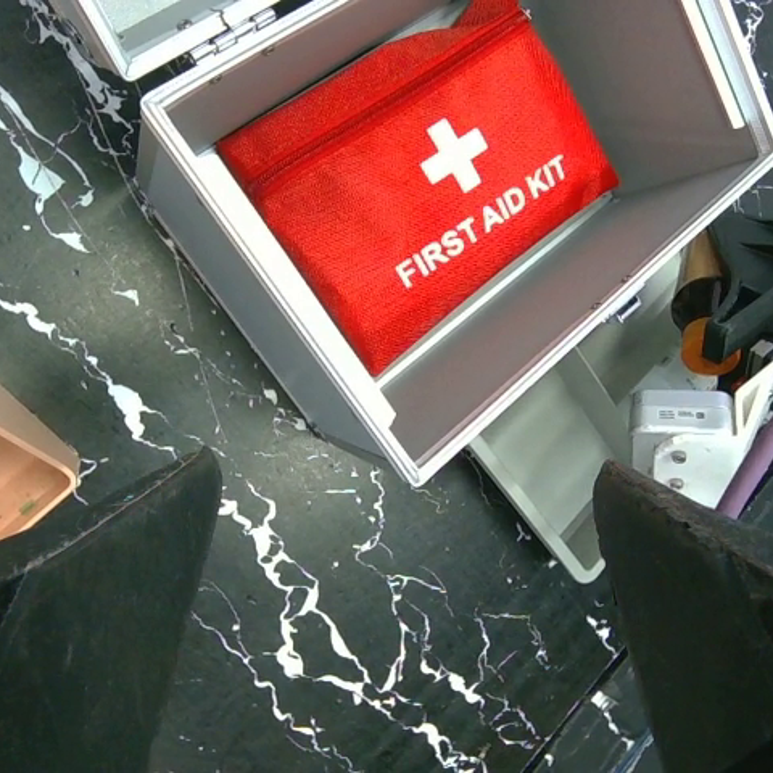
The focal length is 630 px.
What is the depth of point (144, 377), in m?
0.304
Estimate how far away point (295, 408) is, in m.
0.337
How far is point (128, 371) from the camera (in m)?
0.300
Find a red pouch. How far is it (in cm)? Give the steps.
Location: (409, 176)
Edges: (357, 61), (500, 270)
Span in pixels = √((500 − 357)² + (270 − 61)²) = 253 px
Real span ≈ 12.8 cm
Depth = focal length × real span / span in pixels = 630 × 12.8 / 253 = 31.9 cm
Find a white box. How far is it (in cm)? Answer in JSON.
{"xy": [659, 71], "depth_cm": 32.5}
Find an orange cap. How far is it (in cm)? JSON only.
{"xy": [691, 355], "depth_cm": 30.8}
